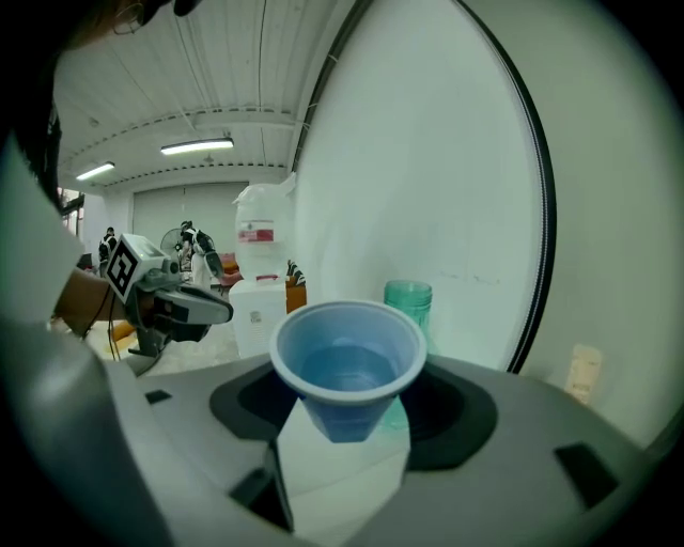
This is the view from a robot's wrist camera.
What's the z-distance of the cup @ (347, 363) from the camera, in cm?
Approximately 10.5 cm
camera to the spot at pixel (338, 140) distance pls
Report lengths in cm.
Approximately 76.5 cm
How far off is the spot at pixel (245, 348) from the spot at pixel (276, 175), in cm?
Approximately 410.5 cm
Is it the spot at pixel (245, 348) or the spot at pixel (461, 155) that's closer to the camera?
The spot at pixel (461, 155)
distance camera the spot at pixel (288, 172)
Report lengths in cm.
Approximately 347.2 cm
Compare the depth of the spot at pixel (319, 370) and the spot at pixel (276, 175); which is closer to the camera?
The spot at pixel (319, 370)
Say the depth of the spot at pixel (247, 246). Report lengths in cm.
Approximately 69.3 cm
